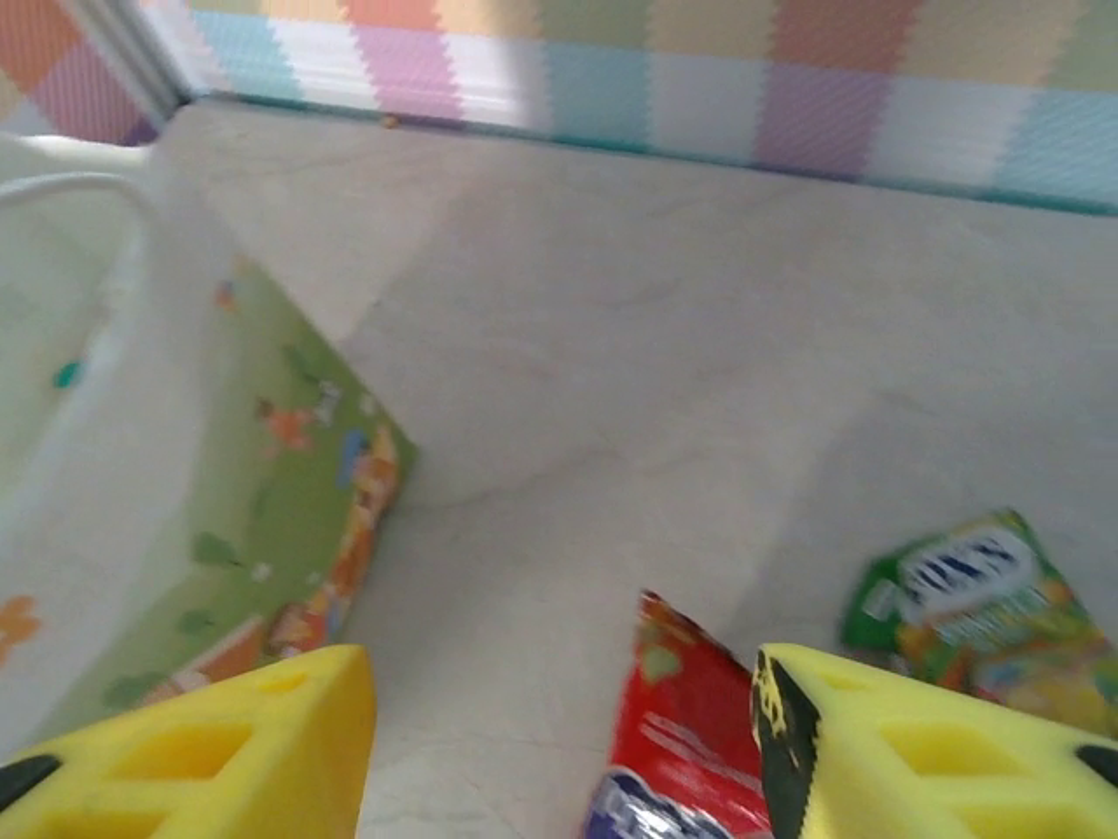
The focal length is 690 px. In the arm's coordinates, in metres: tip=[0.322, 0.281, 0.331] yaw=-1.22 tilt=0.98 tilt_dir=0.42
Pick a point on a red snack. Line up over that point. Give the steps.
Red snack: at (682, 778)
Spot straight below the gripper: (621, 774)
Offset right in the image: about 0.026 m
Offset up in the image: about -0.003 m
Image right, in the arm's axes = (cos(yaw), sin(yaw)) = (cos(-1.22), sin(-1.22)) = (0.344, -0.939)
Image up, in the arm's axes = (-sin(yaw), cos(yaw)) = (0.939, 0.344)
Move = offset right * image right + offset up * image up = 0.026 * (0.344, -0.939) + (-0.003) * (0.939, 0.344) = (0.006, -0.025) m
Target = tip + move = (0.322, 0.281) + (0.006, -0.025) = (0.328, 0.256) m
Distance to move = sqrt(0.006^2 + (-0.025)^2) = 0.026 m
Lined up to begin with (within 0.02 m)? 0.026 >= 0.02, so no
